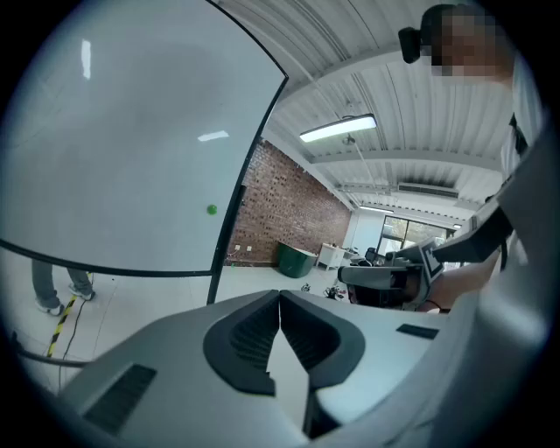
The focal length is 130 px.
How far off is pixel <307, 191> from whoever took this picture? Approximately 11.1 feet.
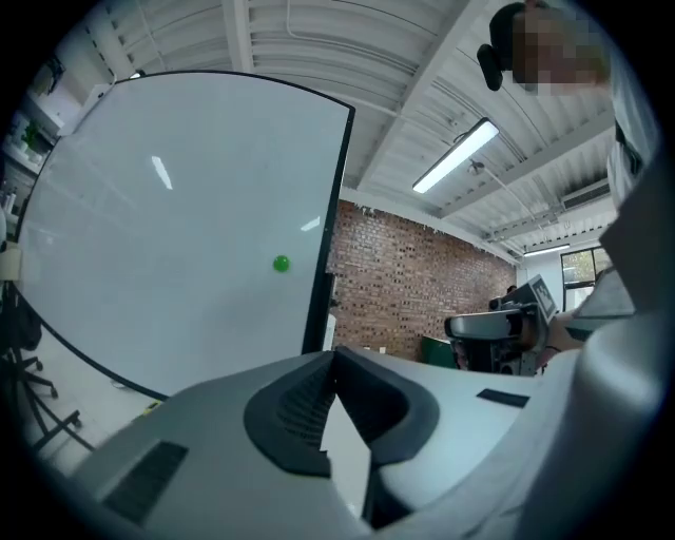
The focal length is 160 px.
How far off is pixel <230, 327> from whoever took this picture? Approximately 0.8 feet.
